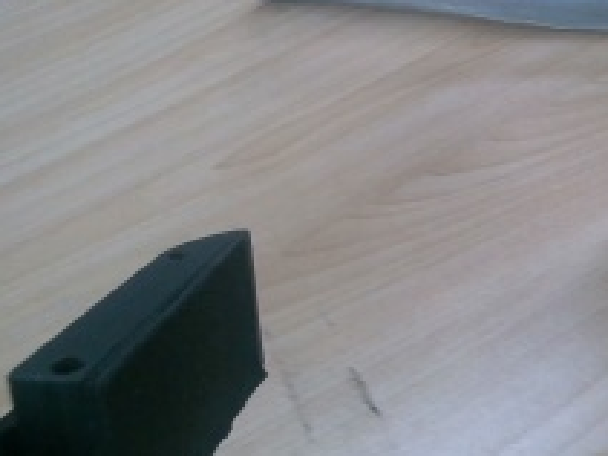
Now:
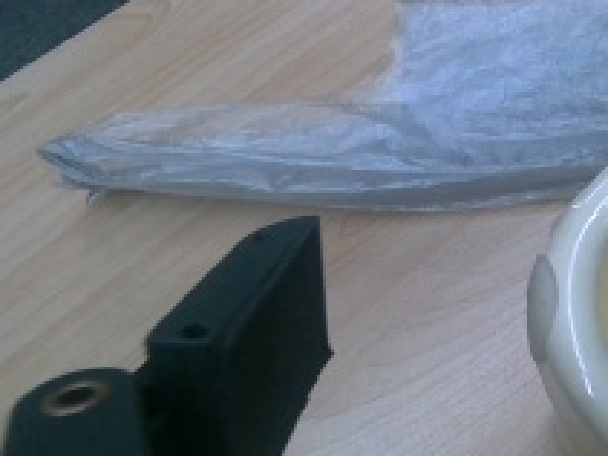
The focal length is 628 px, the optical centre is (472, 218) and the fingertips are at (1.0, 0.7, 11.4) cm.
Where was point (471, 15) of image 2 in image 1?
out of view
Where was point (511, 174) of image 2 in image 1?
out of view
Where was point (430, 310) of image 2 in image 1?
[551, 105]
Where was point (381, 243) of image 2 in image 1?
[511, 52]
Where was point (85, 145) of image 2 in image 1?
out of view
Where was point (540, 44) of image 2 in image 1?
out of view
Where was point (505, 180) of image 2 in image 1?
out of view
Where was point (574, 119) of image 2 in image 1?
out of view
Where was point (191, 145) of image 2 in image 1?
out of view
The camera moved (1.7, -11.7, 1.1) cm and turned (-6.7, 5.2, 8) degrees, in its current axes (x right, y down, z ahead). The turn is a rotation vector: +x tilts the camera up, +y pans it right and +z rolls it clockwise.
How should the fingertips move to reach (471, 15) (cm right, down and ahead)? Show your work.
Same point in image 1: out of view, so can't triangulate
Estimated depth ≈ 28.6 cm
Right of the camera = (x - centre x) × depth / focal length = (471 - 472) × 28.6 / 628 = 0.0 cm
Down from the camera = (y - centre y) × depth / focal length = (15 - 218) × 28.6 / 628 = -9.2 cm
Offset = (right, down, depth) - fingertips = (0.0, -9.2, 28.6) - (1.0, 0.7, 11.4) = (-1.0, -9.9, 17.2) cm
Is that point where the fingertips would close? no
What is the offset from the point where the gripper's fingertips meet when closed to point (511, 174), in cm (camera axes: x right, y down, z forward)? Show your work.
Same point in image 1: out of view, so can't triangulate
Estimated depth ≈ 25.8 cm
Right of the camera = (x - centre x) × depth / focal length = (511 - 472) × 25.8 / 628 = 1.6 cm
Down from the camera = (y - centre y) × depth / focal length = (174 - 218) × 25.8 / 628 = -1.8 cm
Offset = (right, down, depth) - fingertips = (1.6, -1.8, 25.8) - (1.0, 0.7, 11.4) = (0.6, -2.5, 14.4) cm
Is that point where the fingertips would close? no
